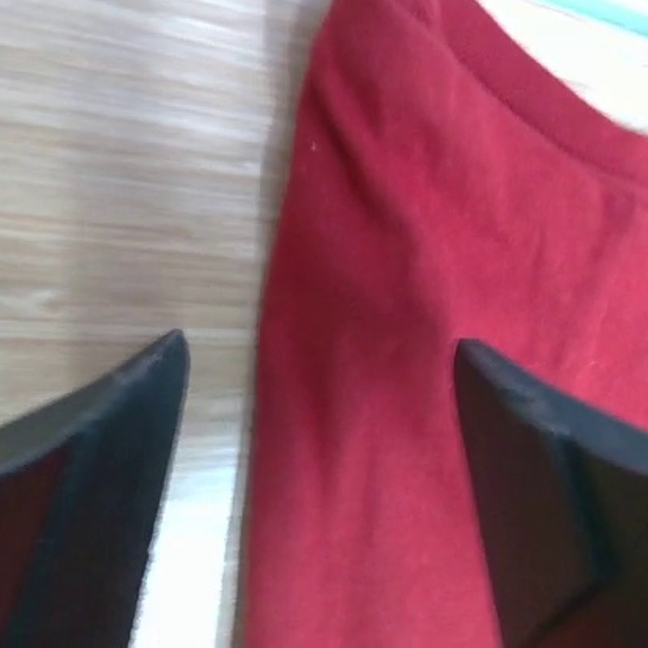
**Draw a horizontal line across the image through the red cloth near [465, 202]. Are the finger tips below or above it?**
below

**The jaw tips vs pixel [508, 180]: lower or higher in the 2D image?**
lower

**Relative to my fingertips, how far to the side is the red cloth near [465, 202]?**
4.2 centimeters to the right

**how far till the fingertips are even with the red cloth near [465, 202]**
5.1 centimeters

